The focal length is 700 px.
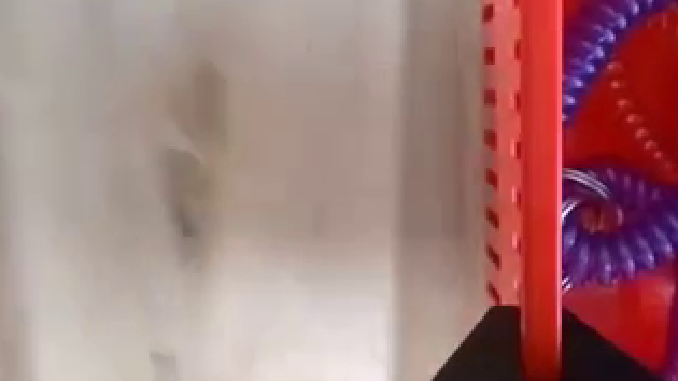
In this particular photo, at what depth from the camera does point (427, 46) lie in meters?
0.177

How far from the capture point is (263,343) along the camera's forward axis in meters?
0.184

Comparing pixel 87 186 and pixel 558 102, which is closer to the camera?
pixel 558 102

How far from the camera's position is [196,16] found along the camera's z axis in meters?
0.172

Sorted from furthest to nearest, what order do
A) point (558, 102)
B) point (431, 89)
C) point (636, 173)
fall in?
point (431, 89) > point (636, 173) > point (558, 102)

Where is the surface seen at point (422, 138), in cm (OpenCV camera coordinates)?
(2.2, -1.3, 18.0)

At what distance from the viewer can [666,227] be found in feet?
0.448

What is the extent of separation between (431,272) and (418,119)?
0.041 meters

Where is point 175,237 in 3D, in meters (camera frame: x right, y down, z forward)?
(-0.038, 0.012, 0.179)

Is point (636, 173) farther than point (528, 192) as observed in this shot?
Yes

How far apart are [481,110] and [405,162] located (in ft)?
0.079

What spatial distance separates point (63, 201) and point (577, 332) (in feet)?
0.426

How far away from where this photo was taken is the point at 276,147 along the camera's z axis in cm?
17.8

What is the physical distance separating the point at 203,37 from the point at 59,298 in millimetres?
71

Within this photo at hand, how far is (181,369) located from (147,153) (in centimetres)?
5.4

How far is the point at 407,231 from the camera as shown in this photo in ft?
0.600

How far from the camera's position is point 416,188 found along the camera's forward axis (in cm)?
18.1

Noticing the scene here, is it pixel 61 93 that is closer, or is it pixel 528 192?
pixel 528 192

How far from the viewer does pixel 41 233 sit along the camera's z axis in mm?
177

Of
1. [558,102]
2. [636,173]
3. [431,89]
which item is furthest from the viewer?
[431,89]

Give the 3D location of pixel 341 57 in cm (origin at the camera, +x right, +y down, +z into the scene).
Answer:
(0.1, -3.3, 17.6)

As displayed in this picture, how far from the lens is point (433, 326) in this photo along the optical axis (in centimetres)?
18.7

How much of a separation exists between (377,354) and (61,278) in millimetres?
79
